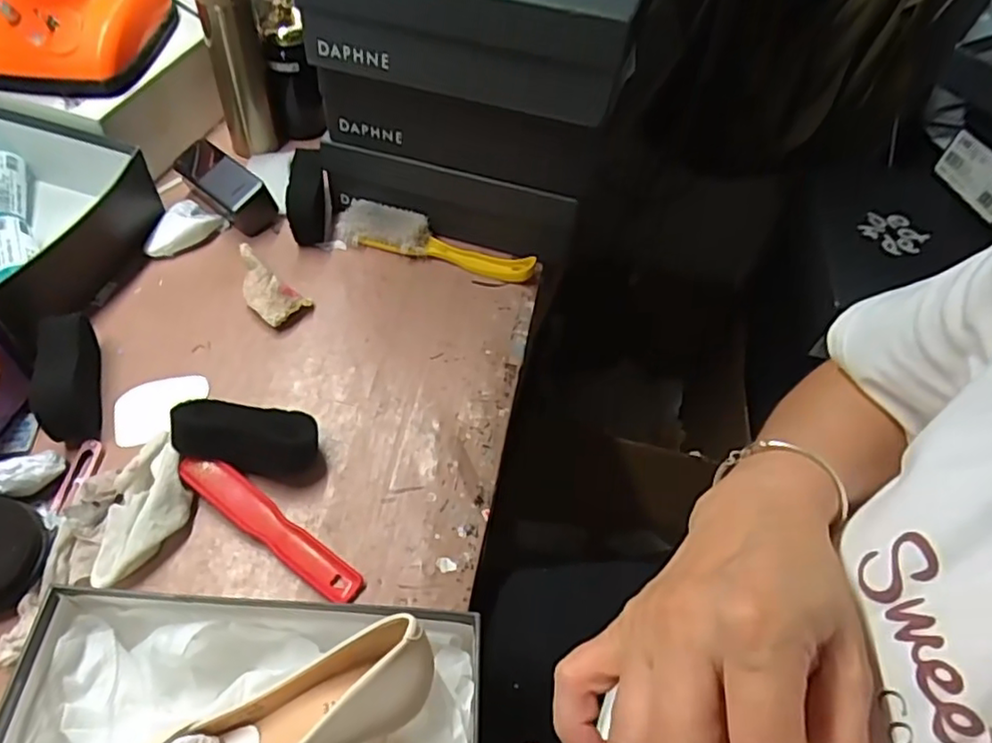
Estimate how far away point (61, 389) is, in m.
0.58
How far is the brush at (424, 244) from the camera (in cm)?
74.3
